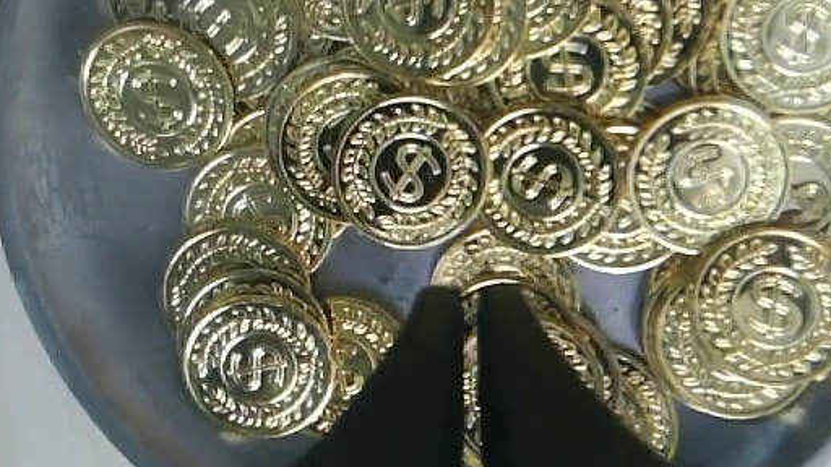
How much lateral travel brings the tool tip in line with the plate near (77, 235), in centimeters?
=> Just about 8.3 cm left.
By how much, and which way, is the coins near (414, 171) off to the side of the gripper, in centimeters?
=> About 1.1 cm left.
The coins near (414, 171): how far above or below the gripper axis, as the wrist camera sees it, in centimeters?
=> Go 0.8 cm up.
